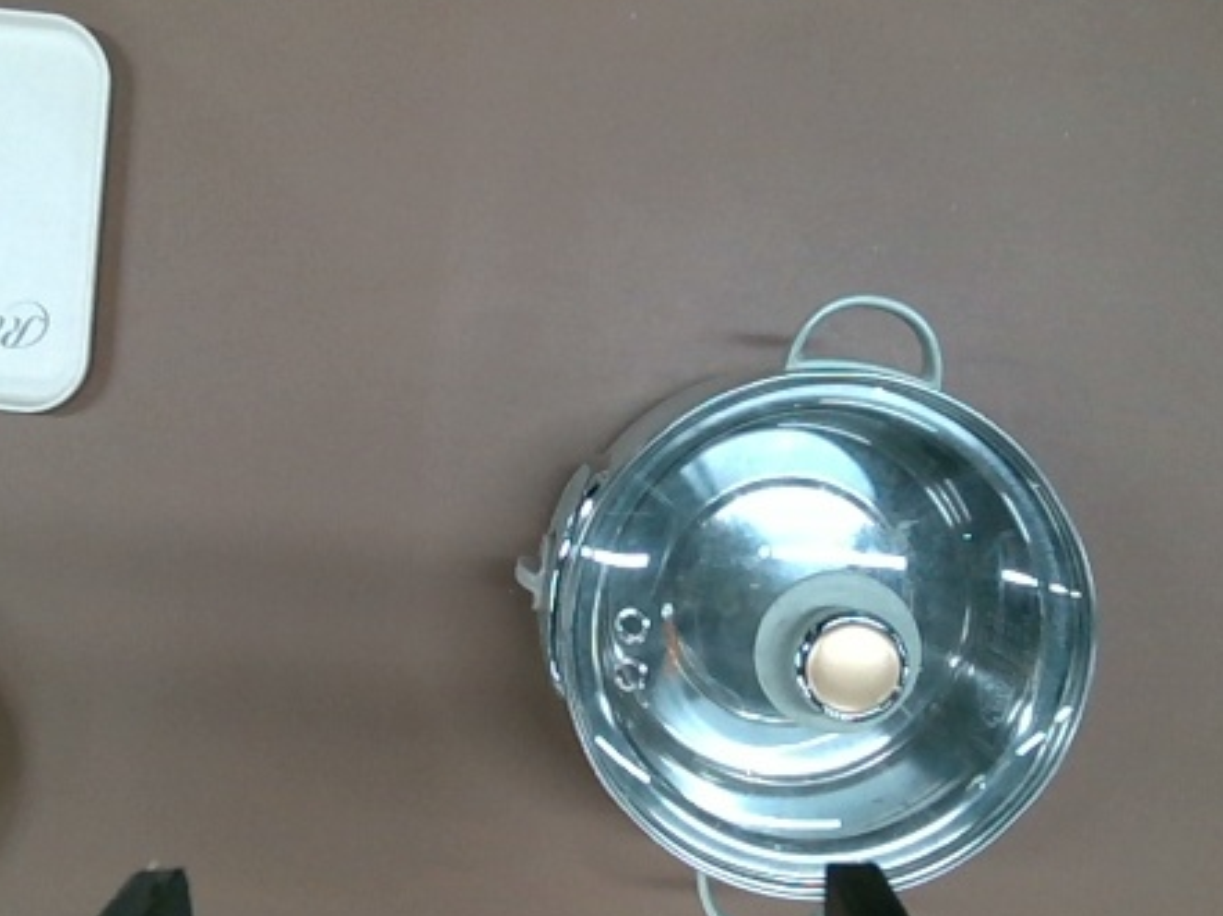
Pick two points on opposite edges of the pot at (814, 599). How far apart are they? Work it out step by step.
True span ~ 24.0 cm
Opposite edges: (593, 763), (1052, 490)
Apparent span = sqrt((1052 - 593)**2 + (763 - 490)**2) = 534 px
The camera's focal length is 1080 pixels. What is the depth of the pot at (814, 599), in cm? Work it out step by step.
Depth = focal length * true span / apparent span = 1080 * 24.0 / 534 = 48.5 cm
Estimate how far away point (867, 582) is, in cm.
44.9
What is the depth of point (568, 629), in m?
0.489
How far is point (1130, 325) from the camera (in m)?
0.598
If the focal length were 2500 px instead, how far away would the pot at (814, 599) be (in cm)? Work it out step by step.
Depth = focal length * true span / apparent span = 2500 * 24.0 / 534 = 112.4 cm
